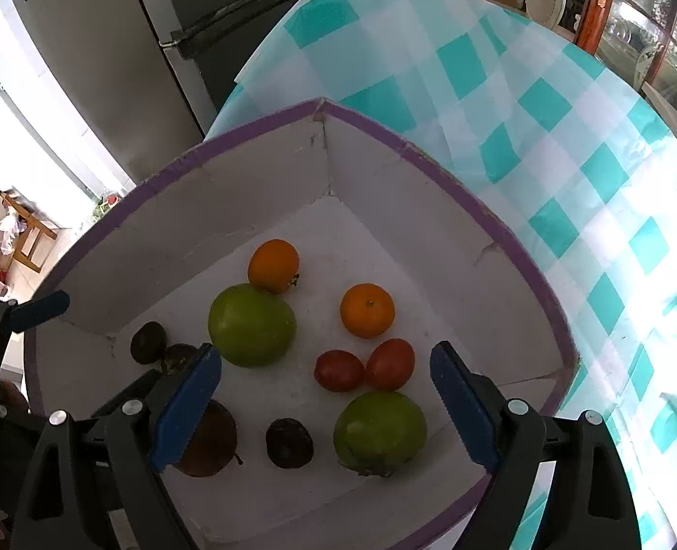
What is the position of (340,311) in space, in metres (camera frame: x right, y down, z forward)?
(0.001, 0.026, 0.212)

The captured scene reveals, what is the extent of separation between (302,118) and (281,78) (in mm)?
42

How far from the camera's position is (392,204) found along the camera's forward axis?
0.628 feet

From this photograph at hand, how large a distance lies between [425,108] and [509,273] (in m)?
0.15

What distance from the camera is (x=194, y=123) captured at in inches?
19.17

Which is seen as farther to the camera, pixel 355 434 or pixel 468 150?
pixel 468 150

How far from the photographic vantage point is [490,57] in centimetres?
19.1

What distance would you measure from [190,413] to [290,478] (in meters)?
0.15

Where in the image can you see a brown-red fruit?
(208, 441)

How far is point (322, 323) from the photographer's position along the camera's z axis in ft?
0.76

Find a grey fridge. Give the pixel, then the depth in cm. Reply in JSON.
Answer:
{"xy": [157, 47], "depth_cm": 30.9}

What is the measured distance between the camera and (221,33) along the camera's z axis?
1.147 feet

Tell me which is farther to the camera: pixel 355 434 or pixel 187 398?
pixel 355 434

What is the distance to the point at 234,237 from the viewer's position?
242 millimetres

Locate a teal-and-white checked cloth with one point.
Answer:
(563, 120)

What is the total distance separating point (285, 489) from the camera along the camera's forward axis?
0.18 metres

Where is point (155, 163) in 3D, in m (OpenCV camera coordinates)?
(-0.549, -0.335, 0.718)

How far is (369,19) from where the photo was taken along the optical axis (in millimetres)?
150

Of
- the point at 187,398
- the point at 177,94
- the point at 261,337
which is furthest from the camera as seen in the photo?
the point at 177,94

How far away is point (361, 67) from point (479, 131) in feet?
0.41
